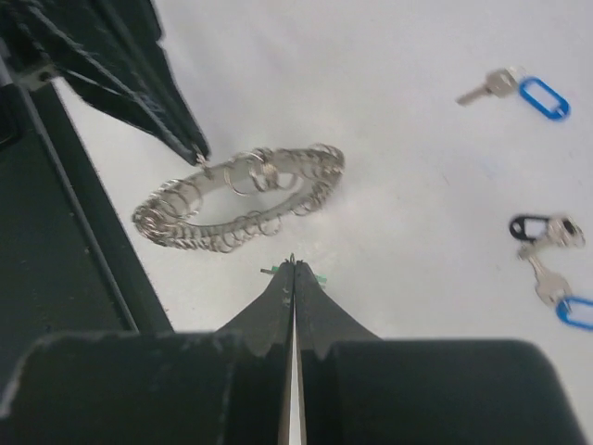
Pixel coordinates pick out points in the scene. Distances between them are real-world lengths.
Measured point to point, the spot at (x=382, y=64) and the spot at (x=408, y=214) are 5.7 inches apart.
The distance from the camera to the spot at (x=103, y=85) comes out to 6.8 inches.
The spot at (x=107, y=319) appears at a camera distance of 12.4 inches.
In terms of distance to the camera, between the spot at (x=174, y=92) and the spot at (x=408, y=214) the larger belongs to the spot at (x=408, y=214).
Relative to the camera, the spot at (x=382, y=64) sits at a depth of 13.3 inches.
The range from the camera to the spot at (x=7, y=222) is 13.4 inches.
